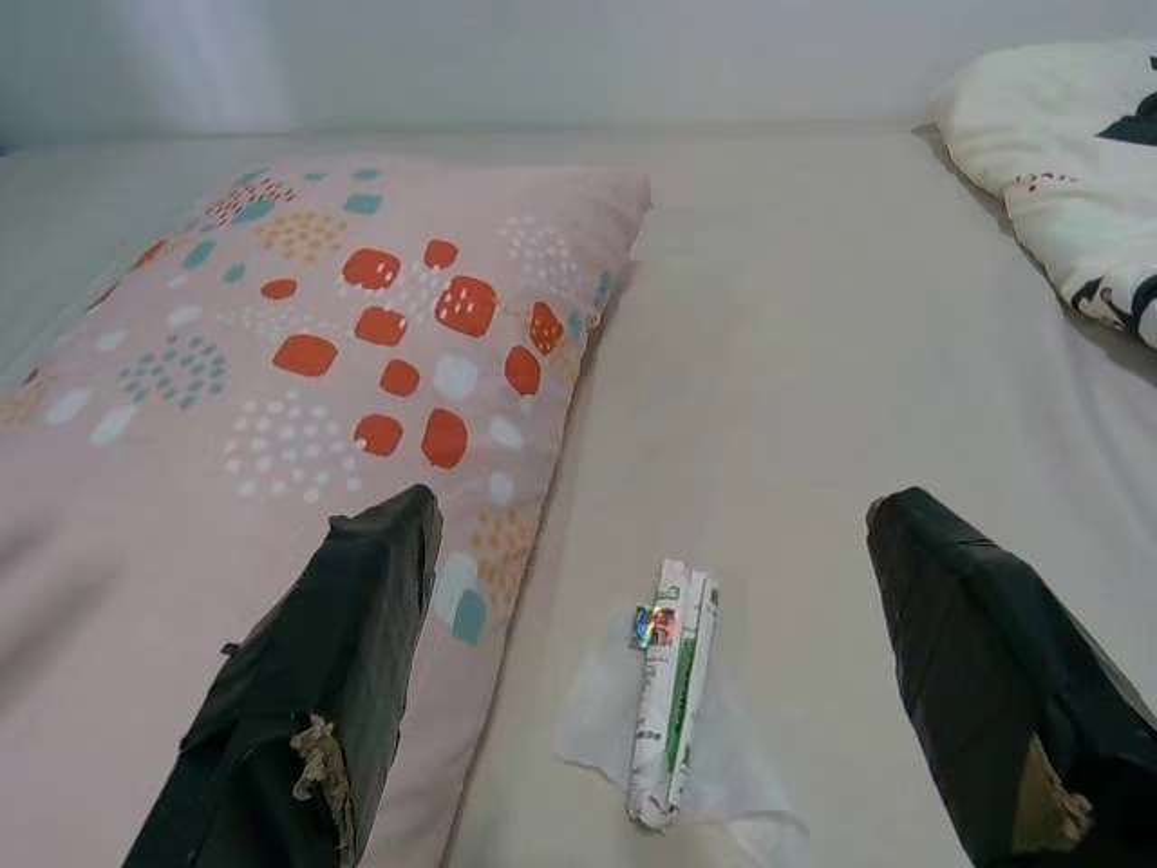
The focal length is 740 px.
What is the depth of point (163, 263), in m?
0.454
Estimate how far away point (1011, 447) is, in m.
0.495
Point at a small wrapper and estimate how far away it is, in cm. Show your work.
Location: (669, 691)
Endpoints: (638, 822), (685, 564)
Size in the image = sqrt((685 - 638)**2 + (822 - 564)**2) = 262 px
Actual size ~ 14.4 cm
Distance from the camera = focal length * actual size / size in the image = 740 * 14.4 / 262 = 40.7 cm
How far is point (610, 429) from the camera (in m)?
0.534
